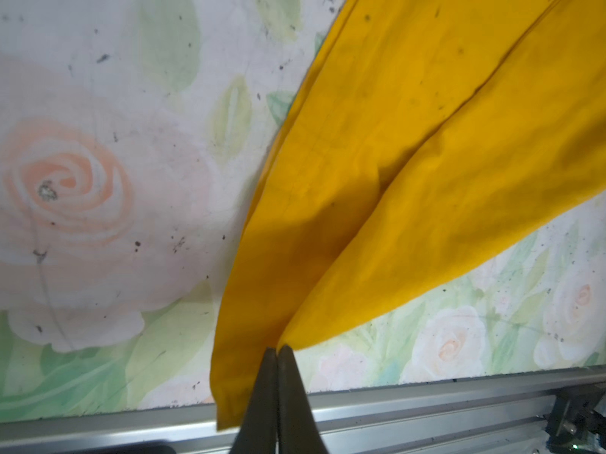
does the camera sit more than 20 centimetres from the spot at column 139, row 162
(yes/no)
No.
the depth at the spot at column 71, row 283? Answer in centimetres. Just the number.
10.0
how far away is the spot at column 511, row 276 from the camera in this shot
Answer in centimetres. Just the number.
24.0
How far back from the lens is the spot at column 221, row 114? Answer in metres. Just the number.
0.113
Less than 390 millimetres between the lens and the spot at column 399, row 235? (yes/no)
Yes.
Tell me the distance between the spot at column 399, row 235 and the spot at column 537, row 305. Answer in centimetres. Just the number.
19.9
